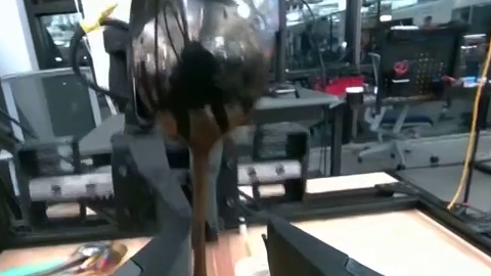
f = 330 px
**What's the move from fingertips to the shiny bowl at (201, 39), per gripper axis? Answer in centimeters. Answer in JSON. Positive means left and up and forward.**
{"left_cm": 1.1, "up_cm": 5.8, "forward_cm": 0.3}

